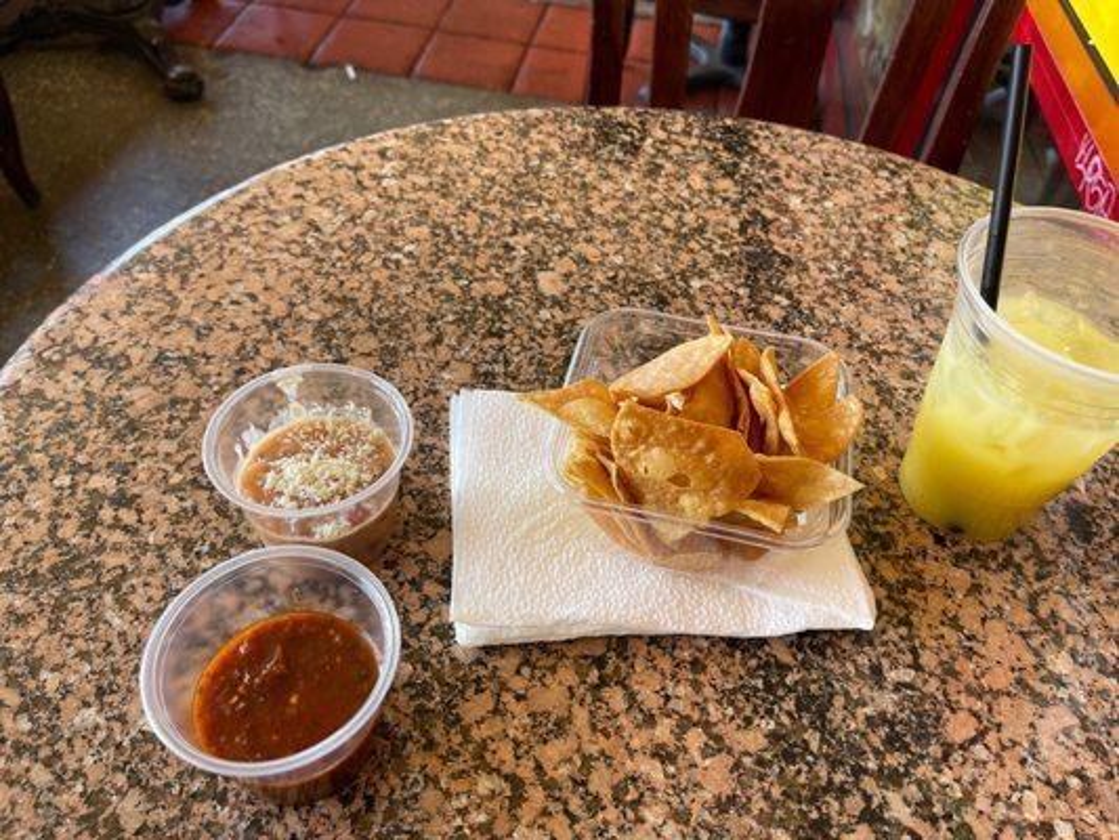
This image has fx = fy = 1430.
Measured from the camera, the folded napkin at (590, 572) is 49 centimetres away.
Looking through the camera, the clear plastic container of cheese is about 53 centimetres away.
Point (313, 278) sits 60 centimetres from the camera.
